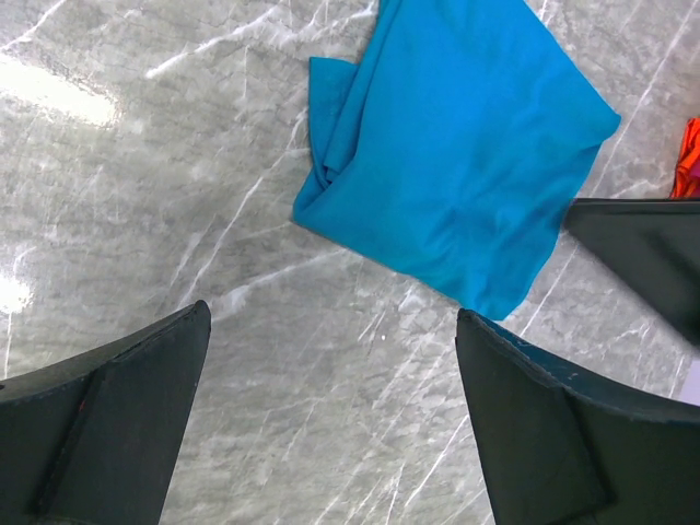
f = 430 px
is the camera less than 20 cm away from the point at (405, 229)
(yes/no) No.
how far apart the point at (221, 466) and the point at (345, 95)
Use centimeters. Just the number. 25.6
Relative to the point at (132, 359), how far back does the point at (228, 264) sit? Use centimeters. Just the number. 16.1
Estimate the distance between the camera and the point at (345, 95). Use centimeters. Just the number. 26.6
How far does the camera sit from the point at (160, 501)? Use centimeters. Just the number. 11.4
